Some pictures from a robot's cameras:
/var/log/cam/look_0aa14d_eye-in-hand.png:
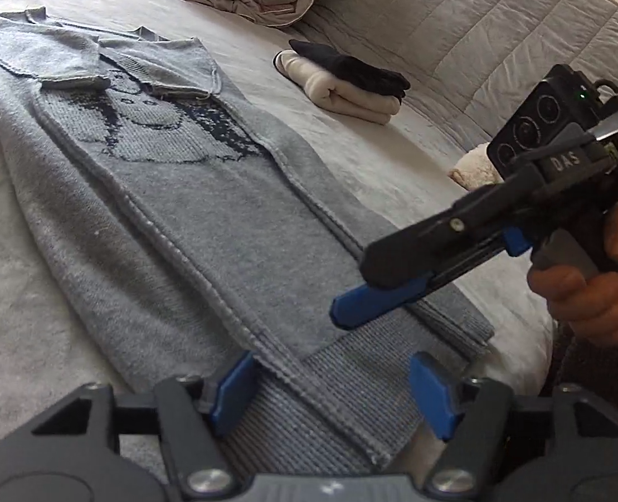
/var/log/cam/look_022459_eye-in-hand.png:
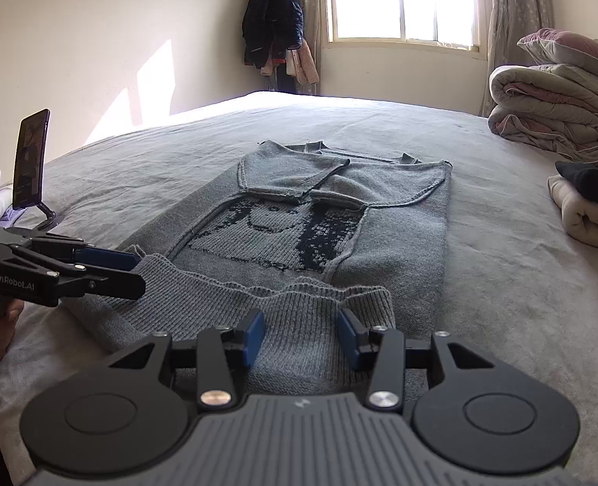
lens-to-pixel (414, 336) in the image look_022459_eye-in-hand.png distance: 137 mm
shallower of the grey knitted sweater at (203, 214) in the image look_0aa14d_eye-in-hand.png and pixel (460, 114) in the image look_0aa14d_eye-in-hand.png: The grey knitted sweater at (203, 214) in the image look_0aa14d_eye-in-hand.png
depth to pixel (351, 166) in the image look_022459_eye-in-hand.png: 388 mm
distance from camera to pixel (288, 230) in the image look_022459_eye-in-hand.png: 257 mm
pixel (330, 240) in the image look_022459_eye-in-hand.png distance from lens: 237 mm
